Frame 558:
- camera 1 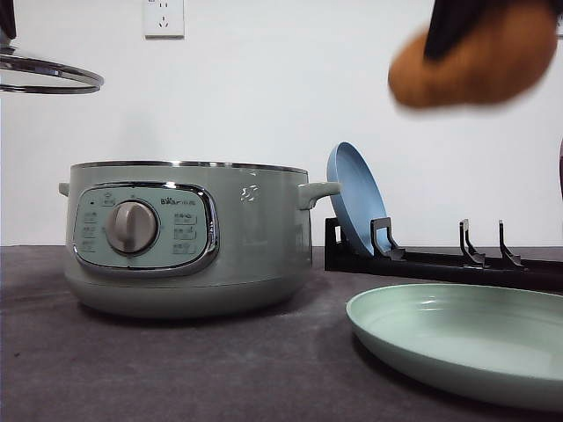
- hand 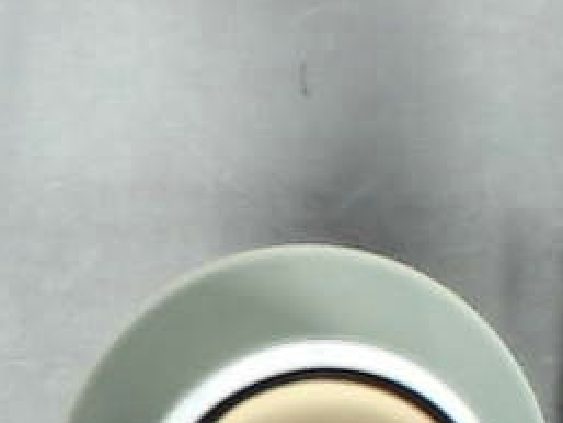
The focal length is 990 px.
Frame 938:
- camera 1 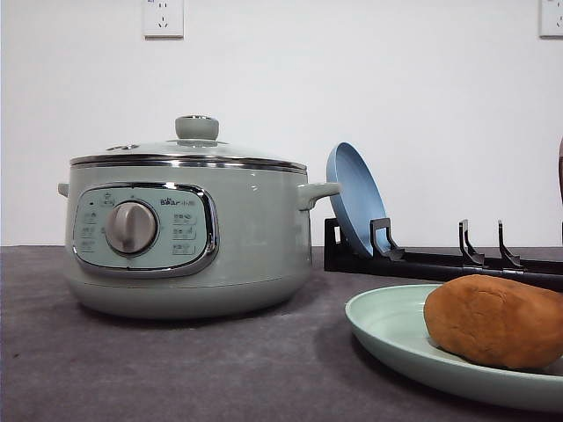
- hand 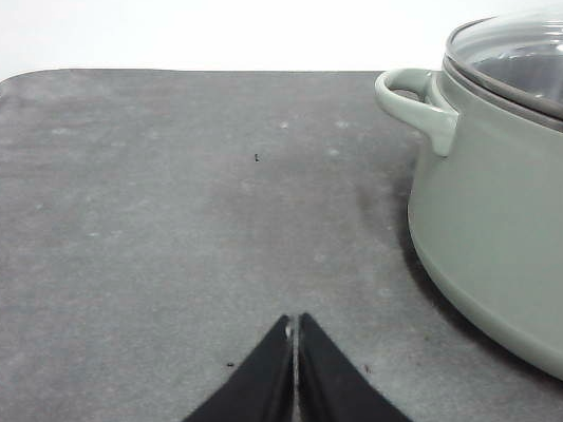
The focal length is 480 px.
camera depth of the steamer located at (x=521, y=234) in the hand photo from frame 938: 0.21 m
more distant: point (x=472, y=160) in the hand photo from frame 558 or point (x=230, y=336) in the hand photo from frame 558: point (x=472, y=160) in the hand photo from frame 558
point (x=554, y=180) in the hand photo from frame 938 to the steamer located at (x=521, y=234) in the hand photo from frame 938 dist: 0.03 m
